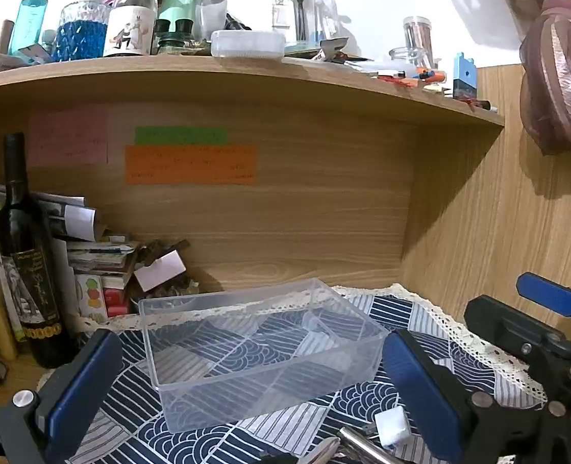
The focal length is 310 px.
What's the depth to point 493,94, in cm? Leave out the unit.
36.7
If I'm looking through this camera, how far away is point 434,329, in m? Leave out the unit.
0.470
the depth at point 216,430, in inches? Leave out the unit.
10.1
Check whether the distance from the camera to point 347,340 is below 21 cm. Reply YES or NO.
NO
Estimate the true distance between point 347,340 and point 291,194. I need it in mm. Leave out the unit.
254
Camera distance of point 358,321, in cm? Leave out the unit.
37.2
